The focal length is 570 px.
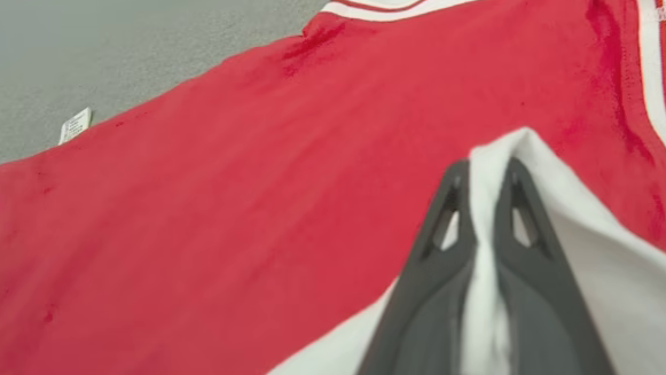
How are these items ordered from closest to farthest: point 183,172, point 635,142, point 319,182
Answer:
point 635,142
point 319,182
point 183,172

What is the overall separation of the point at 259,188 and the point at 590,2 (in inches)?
7.00

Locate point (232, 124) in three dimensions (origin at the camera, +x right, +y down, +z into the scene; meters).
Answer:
(-0.053, -0.034, 0.329)

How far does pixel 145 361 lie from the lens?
0.28 m

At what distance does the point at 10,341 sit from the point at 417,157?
235 mm

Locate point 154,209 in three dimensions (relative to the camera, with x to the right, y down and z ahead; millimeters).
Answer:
(-90, 11, 326)

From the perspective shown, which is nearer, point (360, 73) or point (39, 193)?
point (360, 73)

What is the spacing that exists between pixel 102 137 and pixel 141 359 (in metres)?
0.17

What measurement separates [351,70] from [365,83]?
1.5cm

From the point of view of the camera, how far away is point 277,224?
27.1 cm

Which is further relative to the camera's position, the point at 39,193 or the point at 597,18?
the point at 39,193

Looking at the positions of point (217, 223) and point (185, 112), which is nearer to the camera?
point (217, 223)

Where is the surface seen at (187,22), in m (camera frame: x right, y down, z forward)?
(-0.102, -0.118, 0.430)

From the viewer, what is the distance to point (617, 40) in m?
0.21

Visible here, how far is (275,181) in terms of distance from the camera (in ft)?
0.94

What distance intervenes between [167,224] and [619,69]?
0.758ft

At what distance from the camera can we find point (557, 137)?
0.695 feet

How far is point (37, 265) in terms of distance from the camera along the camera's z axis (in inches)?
14.14

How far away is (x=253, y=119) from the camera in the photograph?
1.054ft

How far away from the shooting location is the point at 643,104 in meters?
0.20

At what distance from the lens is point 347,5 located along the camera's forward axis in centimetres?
32.3

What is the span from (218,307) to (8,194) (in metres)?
0.22

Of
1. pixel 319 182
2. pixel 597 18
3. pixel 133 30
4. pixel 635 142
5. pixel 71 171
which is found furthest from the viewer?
pixel 133 30
